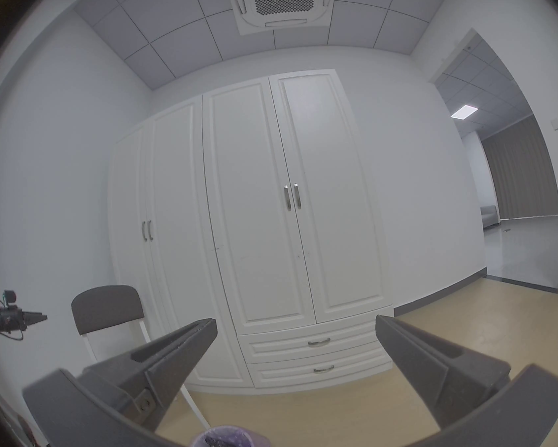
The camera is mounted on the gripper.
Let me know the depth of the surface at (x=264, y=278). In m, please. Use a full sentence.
The surface at (x=264, y=278) is at a depth of 0.750 meters.

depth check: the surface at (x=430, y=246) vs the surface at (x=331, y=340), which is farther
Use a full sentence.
Comparing the surface at (x=430, y=246) with the surface at (x=331, y=340), the object at greater depth is the surface at (x=430, y=246).

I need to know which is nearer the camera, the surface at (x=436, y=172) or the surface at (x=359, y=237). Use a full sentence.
Out of the surface at (x=436, y=172) and the surface at (x=359, y=237), closest to the camera is the surface at (x=359, y=237).

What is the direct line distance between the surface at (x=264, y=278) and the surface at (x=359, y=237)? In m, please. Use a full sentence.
The surface at (x=264, y=278) and the surface at (x=359, y=237) sit about 0.472 meters from each other.

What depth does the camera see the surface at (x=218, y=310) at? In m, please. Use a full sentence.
From where the picture was taken, the surface at (x=218, y=310) is about 0.758 meters away.

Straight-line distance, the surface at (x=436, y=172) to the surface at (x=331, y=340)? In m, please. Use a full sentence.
The surface at (x=436, y=172) and the surface at (x=331, y=340) are 1.712 meters apart.

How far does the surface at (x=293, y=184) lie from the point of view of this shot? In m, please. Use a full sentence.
Measured from the camera, the surface at (x=293, y=184) is 0.765 meters away.

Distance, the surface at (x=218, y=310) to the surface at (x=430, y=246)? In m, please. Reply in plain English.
Straight-line distance, the surface at (x=218, y=310) to the surface at (x=430, y=246): 1.705 meters.

